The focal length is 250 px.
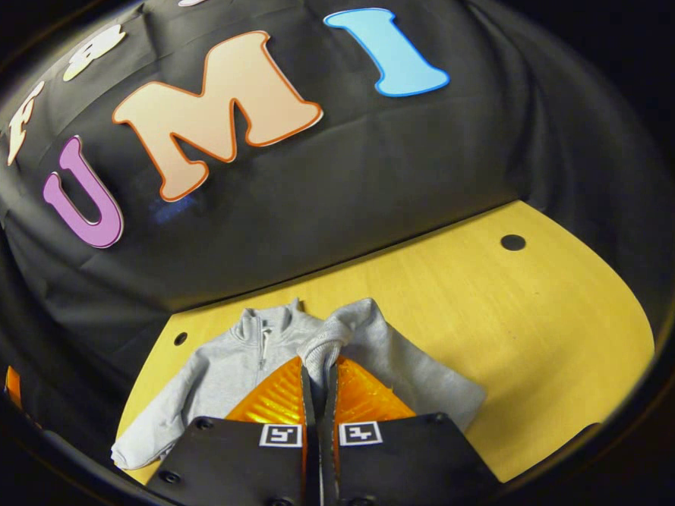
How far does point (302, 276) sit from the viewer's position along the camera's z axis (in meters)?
0.601

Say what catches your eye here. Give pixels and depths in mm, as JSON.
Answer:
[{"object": "grey zip sweatshirt", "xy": [234, 359], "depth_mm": 414}, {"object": "black cloth wall", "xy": [288, 203], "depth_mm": 483}, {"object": "yellow table", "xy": [515, 317], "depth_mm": 278}]

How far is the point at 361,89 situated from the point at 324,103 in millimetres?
80

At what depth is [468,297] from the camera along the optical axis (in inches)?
14.00

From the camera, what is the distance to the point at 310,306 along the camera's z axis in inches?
19.42

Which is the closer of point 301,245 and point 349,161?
point 349,161

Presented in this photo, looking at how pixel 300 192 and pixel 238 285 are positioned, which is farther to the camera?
pixel 238 285

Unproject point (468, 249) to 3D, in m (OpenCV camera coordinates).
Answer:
(0.269, -0.009, 0.448)

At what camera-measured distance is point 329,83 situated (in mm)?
354

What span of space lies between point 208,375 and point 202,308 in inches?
12.44

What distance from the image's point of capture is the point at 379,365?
0.144 meters

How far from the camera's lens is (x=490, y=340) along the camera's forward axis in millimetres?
272

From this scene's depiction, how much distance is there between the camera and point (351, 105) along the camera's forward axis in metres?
0.381

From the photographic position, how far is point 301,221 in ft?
1.661

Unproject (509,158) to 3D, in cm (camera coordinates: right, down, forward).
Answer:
(42.0, -25.7, 43.6)

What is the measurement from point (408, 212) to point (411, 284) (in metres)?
0.177

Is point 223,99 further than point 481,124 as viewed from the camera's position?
No

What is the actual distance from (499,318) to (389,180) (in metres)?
0.350
